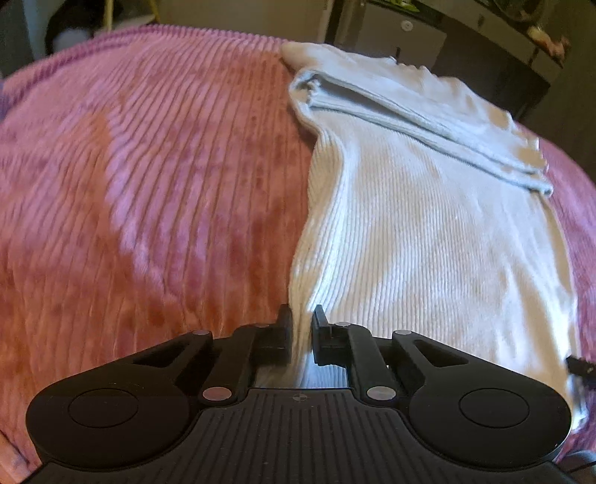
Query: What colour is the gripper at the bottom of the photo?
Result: The gripper is black.
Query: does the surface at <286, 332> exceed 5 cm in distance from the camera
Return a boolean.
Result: True
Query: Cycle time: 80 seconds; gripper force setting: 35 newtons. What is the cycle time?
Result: 80 seconds
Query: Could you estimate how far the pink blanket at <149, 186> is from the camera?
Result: 17.7 cm.
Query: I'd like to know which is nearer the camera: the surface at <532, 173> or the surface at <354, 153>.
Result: The surface at <354, 153>.
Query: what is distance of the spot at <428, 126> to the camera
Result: 25.7 cm.
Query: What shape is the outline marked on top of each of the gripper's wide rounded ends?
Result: Each outline is an oval.
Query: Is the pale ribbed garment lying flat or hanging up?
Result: It is lying flat, with part of it folded over at the far end.
